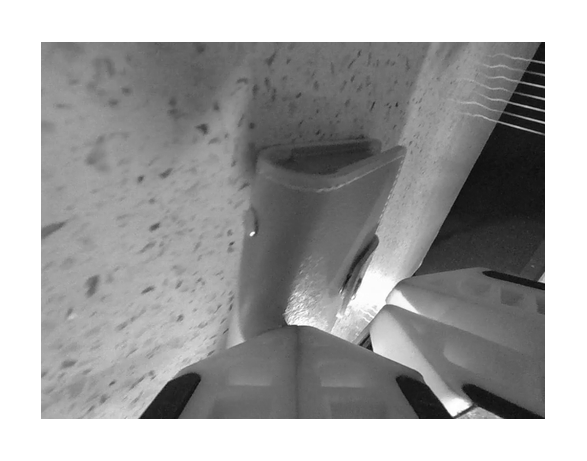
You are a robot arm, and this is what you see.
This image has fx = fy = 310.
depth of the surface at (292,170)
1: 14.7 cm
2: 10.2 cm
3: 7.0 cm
3
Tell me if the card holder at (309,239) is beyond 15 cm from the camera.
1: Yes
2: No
2
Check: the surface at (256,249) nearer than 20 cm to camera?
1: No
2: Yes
2
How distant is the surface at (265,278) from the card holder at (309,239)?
1.7 cm
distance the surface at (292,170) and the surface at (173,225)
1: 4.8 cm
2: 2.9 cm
2
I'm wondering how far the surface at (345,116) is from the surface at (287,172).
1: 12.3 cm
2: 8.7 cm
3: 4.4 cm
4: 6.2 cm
3
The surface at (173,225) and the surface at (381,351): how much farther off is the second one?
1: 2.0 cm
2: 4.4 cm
2
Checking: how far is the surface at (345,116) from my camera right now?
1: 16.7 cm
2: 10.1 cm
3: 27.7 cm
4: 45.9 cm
2
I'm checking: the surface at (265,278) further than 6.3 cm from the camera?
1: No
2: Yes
2
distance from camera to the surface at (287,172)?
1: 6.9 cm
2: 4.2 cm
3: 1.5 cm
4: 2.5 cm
1
